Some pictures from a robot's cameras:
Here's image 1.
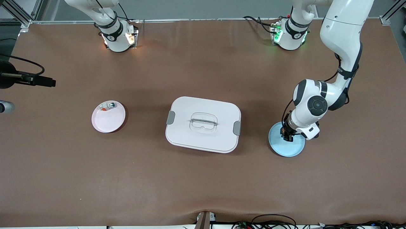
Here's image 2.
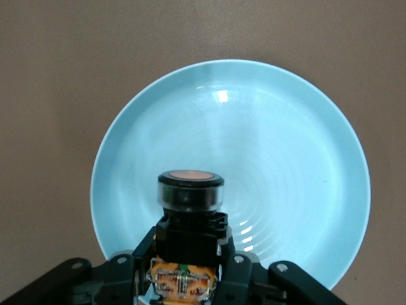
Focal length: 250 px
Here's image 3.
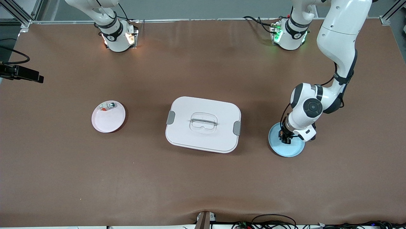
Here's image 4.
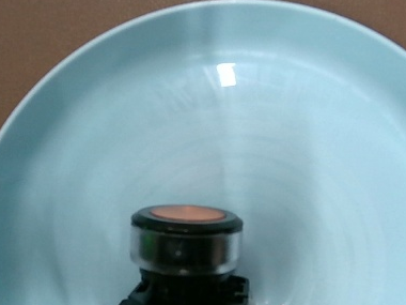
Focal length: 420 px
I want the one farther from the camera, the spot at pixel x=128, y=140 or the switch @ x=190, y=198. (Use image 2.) Measured from the camera, the farther of the spot at pixel x=128, y=140 and the switch @ x=190, y=198 is the spot at pixel x=128, y=140.
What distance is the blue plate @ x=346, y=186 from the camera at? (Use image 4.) Along the camera's viewing axis, the blue plate @ x=346, y=186 is 150 mm out.
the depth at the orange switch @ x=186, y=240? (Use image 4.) The depth at the orange switch @ x=186, y=240 is 117 mm.
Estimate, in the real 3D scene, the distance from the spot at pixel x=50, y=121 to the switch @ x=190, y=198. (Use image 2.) The straight-line distance between the spot at pixel x=50, y=121 and the switch @ x=190, y=198 is 130 mm.
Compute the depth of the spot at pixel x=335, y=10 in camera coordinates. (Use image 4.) Relative to the camera, the spot at pixel x=335, y=10 sits at a depth of 151 mm.
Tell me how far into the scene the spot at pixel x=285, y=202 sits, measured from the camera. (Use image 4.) The spot at pixel x=285, y=202 appears at a camera distance of 151 mm.
